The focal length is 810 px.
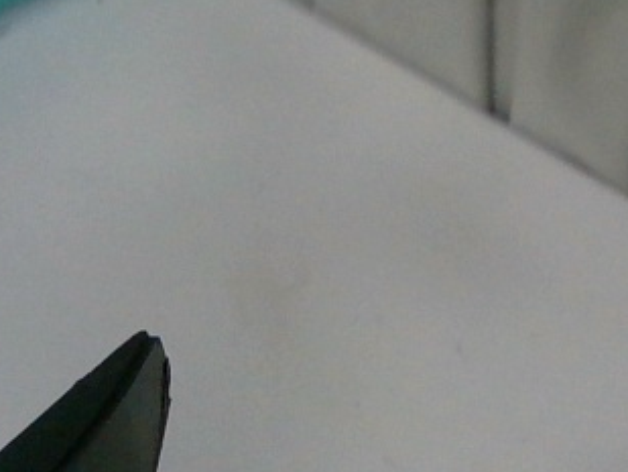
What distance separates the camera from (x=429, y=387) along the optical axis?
321 millimetres

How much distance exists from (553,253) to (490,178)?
0.051 meters

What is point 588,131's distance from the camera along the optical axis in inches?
14.34

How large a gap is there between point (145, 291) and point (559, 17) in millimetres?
213

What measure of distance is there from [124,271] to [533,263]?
0.180m

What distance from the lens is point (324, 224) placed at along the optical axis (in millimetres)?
376

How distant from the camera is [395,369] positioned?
32.8 cm

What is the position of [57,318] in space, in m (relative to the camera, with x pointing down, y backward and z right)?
(0.034, -0.356, -0.107)

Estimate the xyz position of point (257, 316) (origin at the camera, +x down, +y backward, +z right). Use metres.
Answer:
(0.033, -0.348, -0.023)

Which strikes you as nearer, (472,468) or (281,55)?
(472,468)

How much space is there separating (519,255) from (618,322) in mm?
51

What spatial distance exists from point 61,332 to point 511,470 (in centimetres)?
18.9

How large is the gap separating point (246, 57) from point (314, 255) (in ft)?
0.473

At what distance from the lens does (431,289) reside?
35.0 cm

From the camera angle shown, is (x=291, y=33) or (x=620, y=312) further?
(x=291, y=33)

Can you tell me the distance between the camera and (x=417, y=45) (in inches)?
16.32

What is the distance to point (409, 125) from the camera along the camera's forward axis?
1.353 feet

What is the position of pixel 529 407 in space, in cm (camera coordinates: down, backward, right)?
(6.6, -31.2, 8.3)

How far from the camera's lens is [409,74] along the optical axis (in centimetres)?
43.6

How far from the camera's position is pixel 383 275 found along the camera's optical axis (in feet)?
1.169

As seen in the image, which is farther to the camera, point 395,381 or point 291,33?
point 291,33
